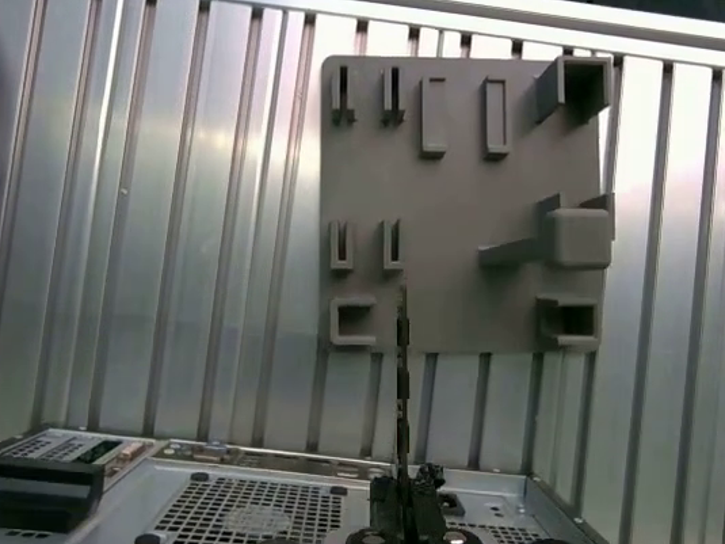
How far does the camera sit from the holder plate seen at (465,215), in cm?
39.0 cm
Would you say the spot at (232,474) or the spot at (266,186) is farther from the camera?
the spot at (266,186)
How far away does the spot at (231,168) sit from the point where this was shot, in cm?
39.2 cm
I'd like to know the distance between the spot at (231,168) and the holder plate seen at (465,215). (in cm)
17.4 cm
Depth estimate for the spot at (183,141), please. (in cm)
39.2 cm
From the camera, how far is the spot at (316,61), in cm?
39.8 cm
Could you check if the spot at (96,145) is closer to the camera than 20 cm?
no
